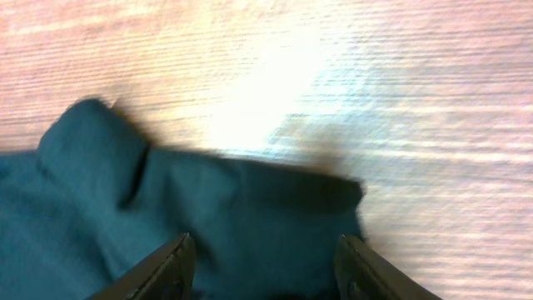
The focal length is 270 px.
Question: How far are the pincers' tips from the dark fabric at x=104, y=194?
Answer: 9.9 cm.

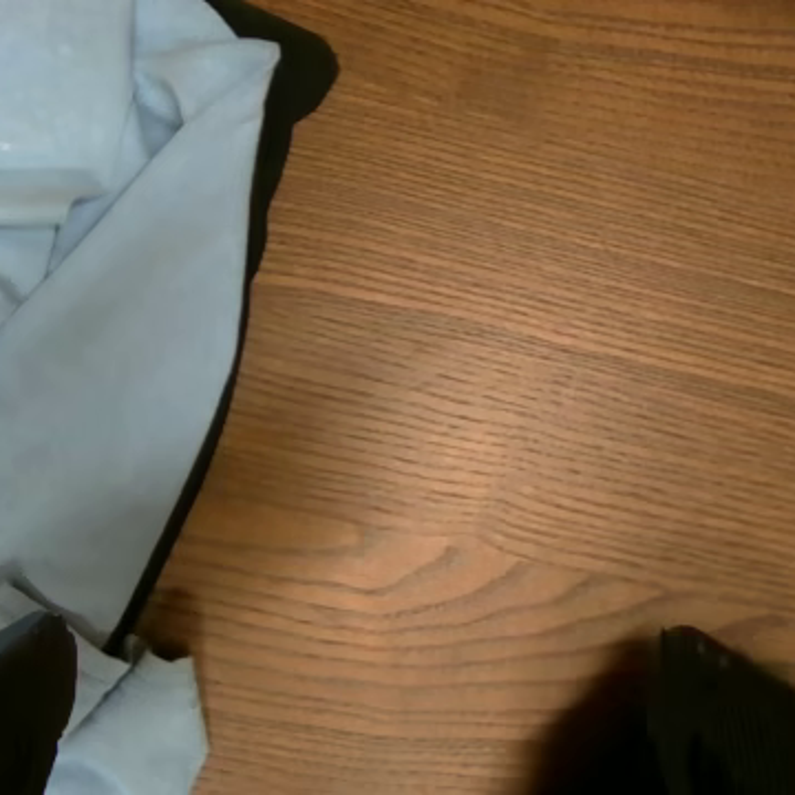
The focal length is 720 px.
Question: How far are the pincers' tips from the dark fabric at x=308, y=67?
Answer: 24.0 cm.

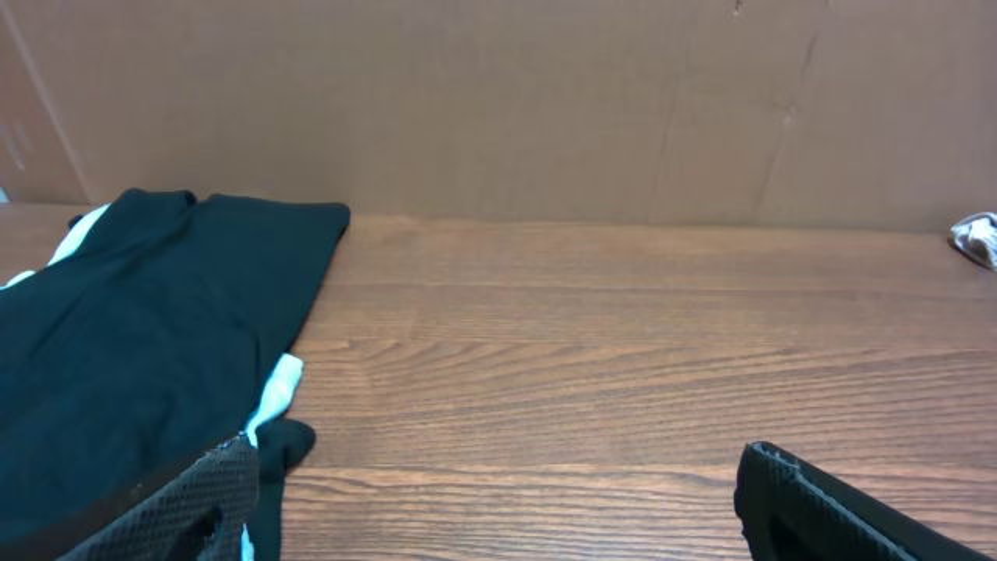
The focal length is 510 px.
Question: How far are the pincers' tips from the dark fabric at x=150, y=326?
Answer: 34.2 cm.

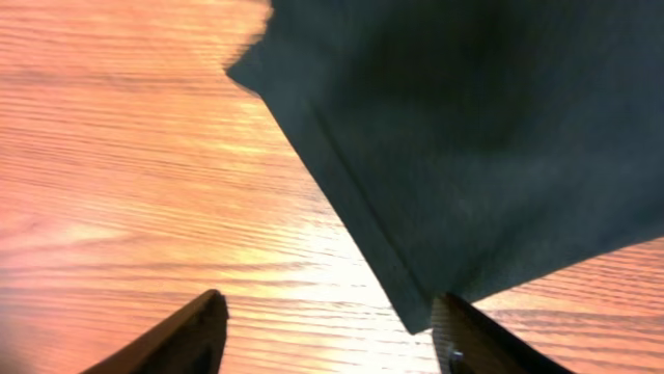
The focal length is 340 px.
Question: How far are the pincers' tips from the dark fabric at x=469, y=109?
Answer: 9.3 cm.

